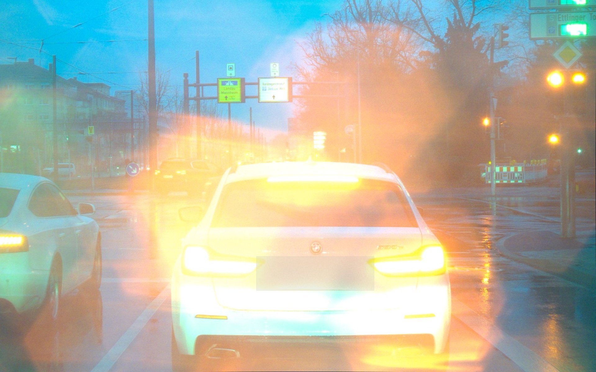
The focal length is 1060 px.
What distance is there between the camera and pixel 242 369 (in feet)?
20.3

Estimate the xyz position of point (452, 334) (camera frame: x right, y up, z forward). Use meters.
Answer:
(0.92, -0.89, 6.22)

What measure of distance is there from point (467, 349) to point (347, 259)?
88 centimetres

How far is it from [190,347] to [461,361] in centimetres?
158

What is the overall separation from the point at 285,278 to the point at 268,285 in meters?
0.11

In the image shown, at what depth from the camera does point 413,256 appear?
625 cm

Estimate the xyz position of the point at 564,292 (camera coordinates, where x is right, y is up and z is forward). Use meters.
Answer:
(1.52, -0.62, 6.03)

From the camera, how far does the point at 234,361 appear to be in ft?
20.2

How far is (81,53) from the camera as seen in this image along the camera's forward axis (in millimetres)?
47432

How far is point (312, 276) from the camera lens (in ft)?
20.4

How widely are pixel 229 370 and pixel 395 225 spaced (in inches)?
50.4

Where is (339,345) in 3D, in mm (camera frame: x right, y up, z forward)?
(254, -941, 6160)

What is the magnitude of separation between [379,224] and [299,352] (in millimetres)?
871

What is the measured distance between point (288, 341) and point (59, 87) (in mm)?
47283

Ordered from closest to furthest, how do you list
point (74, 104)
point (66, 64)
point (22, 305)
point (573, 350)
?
1. point (573, 350)
2. point (22, 305)
3. point (74, 104)
4. point (66, 64)

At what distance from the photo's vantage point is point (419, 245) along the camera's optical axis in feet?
20.6

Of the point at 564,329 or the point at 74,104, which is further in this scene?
the point at 74,104

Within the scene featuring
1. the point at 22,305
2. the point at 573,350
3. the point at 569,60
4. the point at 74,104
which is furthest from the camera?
the point at 74,104

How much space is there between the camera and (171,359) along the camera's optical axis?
6.15 meters

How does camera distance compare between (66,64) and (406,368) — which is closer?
(406,368)

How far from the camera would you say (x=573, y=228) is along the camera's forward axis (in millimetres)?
6103

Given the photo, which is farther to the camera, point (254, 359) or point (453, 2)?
point (453, 2)

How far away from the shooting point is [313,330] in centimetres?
613
